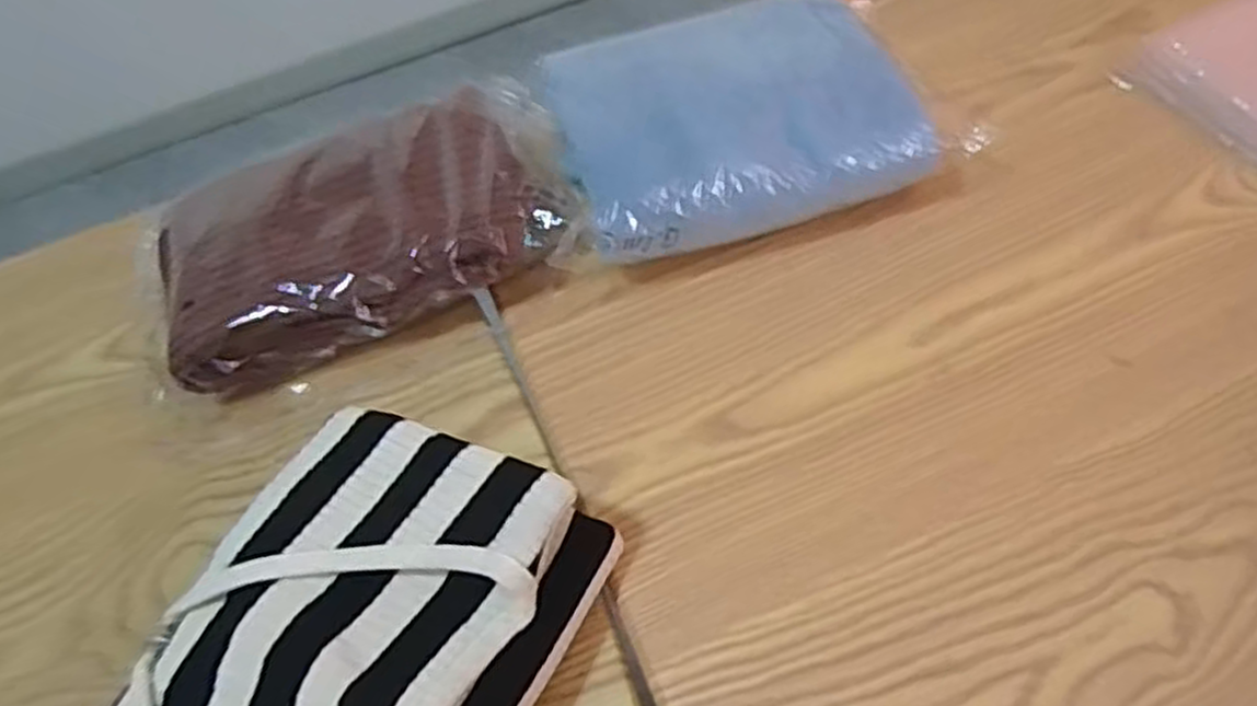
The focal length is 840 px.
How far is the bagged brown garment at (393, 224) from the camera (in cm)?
53.2
